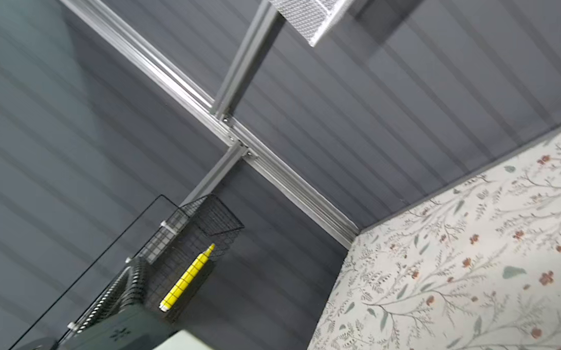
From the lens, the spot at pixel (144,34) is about 34.2 inches away.
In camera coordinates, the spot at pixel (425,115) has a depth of 24.0 inches.
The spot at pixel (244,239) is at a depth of 32.1 inches.
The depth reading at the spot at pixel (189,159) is 33.0 inches.
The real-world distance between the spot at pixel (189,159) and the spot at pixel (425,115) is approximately 20.8 inches.
